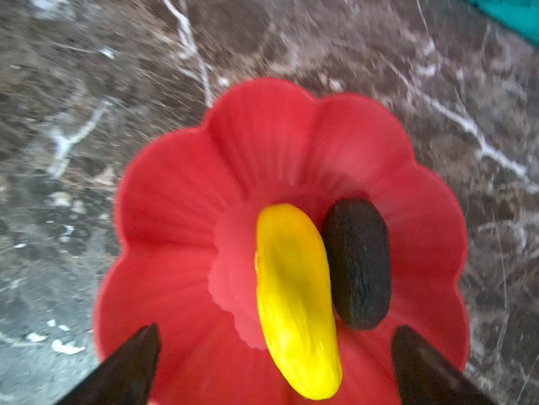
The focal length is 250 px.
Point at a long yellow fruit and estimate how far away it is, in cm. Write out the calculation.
Position in the image: (292, 264)
Opposite edges: (257, 307), (331, 297)
Apparent span = √((331 - 257)² + (307 - 297)²) = 75 px
Physical span ≈ 5.0 cm
Distance from the camera = focal length × physical span / apparent span = 250 × 5.0 / 75 = 16.7 cm
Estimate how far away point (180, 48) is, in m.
0.231
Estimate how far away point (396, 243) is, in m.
0.213
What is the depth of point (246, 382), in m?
0.184
